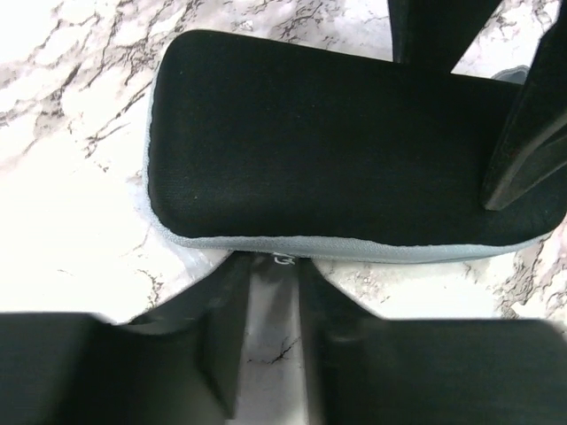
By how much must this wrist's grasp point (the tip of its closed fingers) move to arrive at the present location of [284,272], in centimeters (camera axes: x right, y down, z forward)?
(0.6, 0.6, 0.7)

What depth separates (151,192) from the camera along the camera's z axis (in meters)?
0.111

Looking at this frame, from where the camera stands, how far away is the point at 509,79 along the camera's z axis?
163mm

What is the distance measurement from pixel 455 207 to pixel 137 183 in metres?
0.130

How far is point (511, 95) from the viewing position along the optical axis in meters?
0.140

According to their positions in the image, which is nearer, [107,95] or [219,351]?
[219,351]

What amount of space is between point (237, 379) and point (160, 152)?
95 millimetres

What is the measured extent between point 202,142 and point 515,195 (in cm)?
11.3

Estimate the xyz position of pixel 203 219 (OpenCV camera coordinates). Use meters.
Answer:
(-0.026, 0.001, 0.109)

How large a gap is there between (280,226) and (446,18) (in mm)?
100

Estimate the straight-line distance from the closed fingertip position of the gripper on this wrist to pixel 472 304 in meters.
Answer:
0.106

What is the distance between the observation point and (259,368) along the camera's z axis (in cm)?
14.7

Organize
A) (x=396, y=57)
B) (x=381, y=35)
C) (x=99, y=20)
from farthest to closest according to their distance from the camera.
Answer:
(x=381, y=35), (x=99, y=20), (x=396, y=57)

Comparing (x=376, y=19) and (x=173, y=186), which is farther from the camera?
(x=376, y=19)

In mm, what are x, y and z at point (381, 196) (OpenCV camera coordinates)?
(33, -7, 118)

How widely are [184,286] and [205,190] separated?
0.058 metres

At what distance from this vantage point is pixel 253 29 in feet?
0.580

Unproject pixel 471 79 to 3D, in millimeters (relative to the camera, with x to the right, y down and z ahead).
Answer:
(75, -55, 138)

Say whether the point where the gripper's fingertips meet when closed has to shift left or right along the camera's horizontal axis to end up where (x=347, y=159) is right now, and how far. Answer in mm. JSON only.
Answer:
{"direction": "right", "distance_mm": 27}

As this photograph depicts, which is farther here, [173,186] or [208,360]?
[173,186]

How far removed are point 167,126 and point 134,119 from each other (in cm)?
6.0

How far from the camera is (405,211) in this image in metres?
0.121

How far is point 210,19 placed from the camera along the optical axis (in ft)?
0.568

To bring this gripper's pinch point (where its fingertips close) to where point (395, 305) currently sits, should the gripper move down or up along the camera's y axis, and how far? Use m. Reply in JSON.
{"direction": "down", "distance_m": 0.023}

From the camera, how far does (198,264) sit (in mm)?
150

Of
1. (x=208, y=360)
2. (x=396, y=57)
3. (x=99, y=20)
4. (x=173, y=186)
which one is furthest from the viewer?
(x=99, y=20)

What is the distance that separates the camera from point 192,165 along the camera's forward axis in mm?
107
